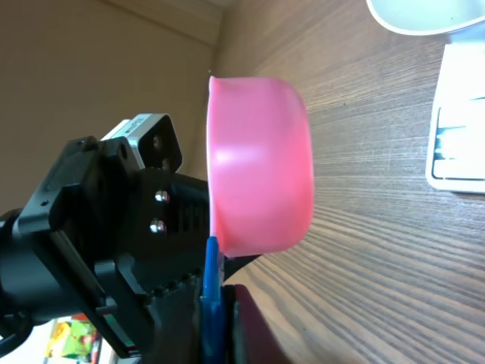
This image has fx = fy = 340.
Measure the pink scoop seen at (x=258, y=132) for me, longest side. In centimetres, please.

~6.5 centimetres

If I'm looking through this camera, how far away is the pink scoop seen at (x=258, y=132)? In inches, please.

~4.4 inches

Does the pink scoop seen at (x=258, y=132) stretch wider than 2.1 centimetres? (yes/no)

Yes

